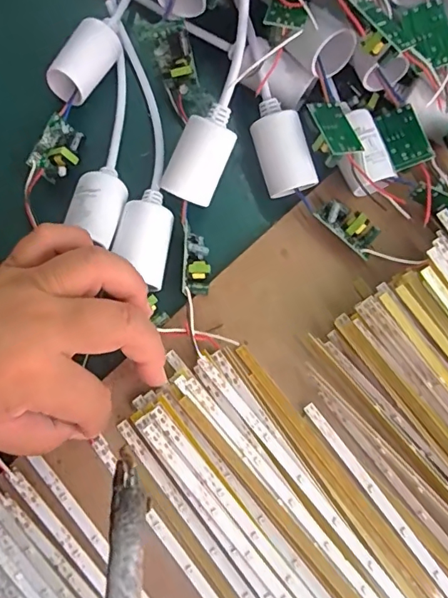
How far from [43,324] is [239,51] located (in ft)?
0.564

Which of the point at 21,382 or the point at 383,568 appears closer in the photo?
the point at 21,382

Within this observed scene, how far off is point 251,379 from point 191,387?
34 millimetres

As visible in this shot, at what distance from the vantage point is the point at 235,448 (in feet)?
0.817

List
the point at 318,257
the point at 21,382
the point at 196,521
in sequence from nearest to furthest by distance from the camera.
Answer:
the point at 21,382 < the point at 196,521 < the point at 318,257

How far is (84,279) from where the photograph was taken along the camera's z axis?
0.212 meters

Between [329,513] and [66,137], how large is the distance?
0.243 m

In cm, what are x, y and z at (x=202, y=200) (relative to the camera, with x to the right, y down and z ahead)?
(-1.3, -5.6, 27.3)

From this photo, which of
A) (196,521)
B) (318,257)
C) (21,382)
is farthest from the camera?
(318,257)

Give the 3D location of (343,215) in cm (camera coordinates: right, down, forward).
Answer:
(6.7, -4.8, 27.8)

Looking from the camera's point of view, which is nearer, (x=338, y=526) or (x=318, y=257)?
(x=338, y=526)

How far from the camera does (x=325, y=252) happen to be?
0.283m

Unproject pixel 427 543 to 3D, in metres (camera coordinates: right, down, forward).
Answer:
(0.101, 0.122, 0.260)

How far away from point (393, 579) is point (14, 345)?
21.0 centimetres

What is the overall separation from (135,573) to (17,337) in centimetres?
10.0

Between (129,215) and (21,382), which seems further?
(129,215)

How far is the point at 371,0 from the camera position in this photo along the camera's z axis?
9.63 inches

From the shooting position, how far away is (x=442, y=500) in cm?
25.7

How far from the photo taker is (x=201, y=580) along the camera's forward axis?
24.7 cm

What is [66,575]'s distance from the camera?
0.241m

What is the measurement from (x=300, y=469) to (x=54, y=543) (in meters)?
0.125

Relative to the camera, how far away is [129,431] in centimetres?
25.4

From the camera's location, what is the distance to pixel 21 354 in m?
0.189
